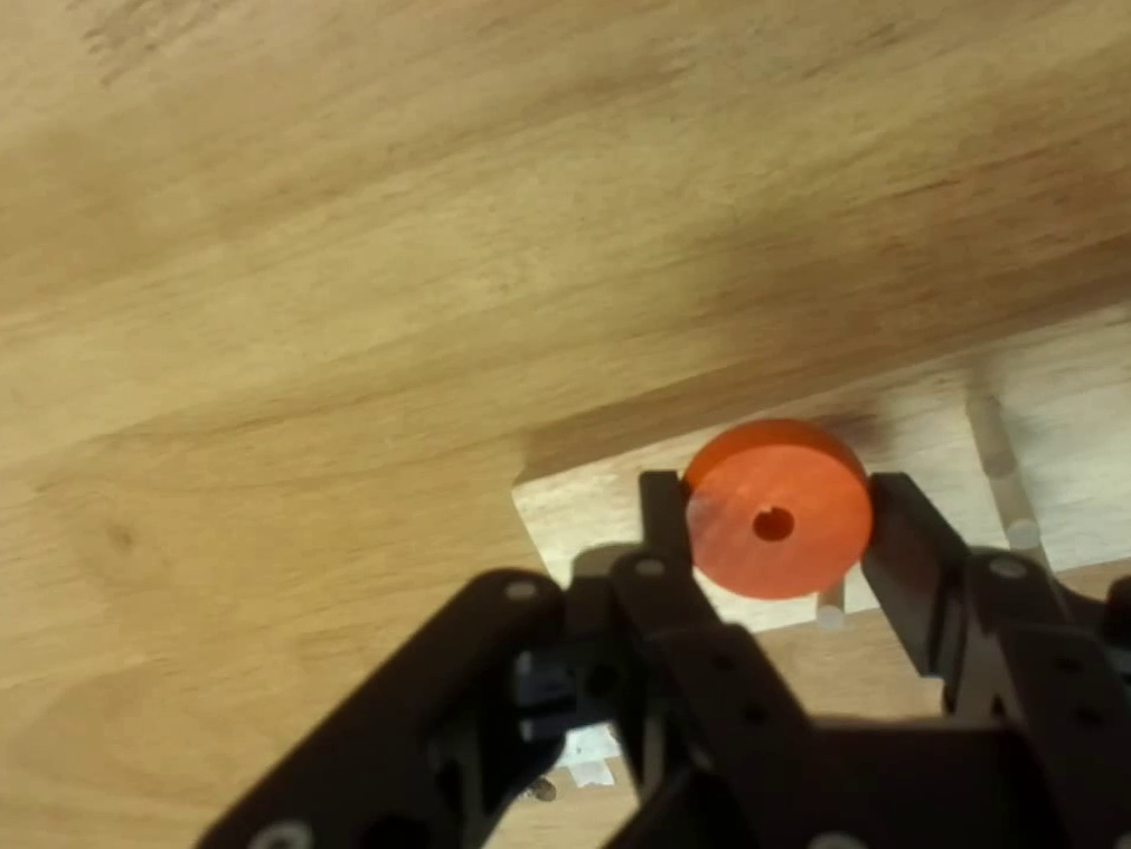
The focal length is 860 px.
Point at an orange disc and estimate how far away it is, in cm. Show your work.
Pixel: (779, 505)
Edges: (763, 421), (793, 597)
Span in the image = sqrt((793 - 763)^2 + (597 - 421)^2) = 179 px
True span: about 3.4 cm
Distance = focal length * true span / span in the image = 860 * 3.4 / 179 = 16.3 cm
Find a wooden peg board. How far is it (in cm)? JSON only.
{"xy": [1109, 440], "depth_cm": 17.0}
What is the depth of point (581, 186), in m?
0.189
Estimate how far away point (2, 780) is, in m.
0.345
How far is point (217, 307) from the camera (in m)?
0.226
